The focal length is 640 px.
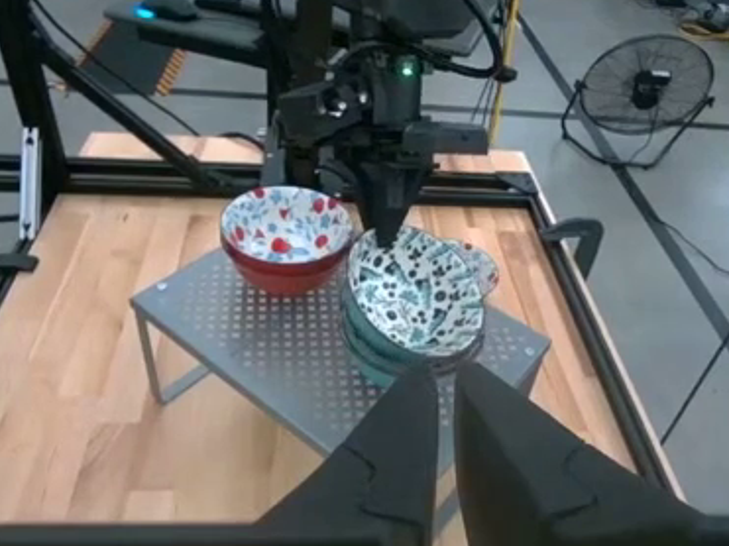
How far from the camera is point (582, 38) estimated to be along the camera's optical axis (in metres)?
3.951

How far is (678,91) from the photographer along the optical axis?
271.8cm

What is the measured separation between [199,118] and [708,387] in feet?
7.188

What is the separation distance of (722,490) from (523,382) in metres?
1.363

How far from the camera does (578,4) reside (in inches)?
175.04

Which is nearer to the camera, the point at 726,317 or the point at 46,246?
the point at 46,246

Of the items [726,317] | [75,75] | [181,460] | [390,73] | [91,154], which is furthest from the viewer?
[726,317]

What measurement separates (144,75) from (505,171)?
2.381m

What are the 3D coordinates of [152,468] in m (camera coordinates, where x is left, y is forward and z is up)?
(0.204, 0.617, -0.189)

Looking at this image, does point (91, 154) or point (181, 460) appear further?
point (91, 154)

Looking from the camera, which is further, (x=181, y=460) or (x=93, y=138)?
(x=93, y=138)

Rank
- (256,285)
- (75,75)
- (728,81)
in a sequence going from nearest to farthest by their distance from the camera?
(256,285)
(75,75)
(728,81)

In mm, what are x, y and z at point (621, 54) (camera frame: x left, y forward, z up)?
(-1099, 2674, 933)

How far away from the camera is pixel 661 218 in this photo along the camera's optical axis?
2530 millimetres

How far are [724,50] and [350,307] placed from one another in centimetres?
456.2

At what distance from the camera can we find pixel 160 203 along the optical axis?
37.02 inches

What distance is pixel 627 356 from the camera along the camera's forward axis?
1931 millimetres

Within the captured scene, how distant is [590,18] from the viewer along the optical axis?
167.64 inches

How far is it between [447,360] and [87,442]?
38.5 cm

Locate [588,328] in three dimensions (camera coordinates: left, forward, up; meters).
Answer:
(-0.289, 0.808, -0.072)

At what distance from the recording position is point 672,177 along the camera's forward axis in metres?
2.784

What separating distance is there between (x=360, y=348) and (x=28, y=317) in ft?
1.543

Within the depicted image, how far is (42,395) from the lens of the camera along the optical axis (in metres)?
0.670
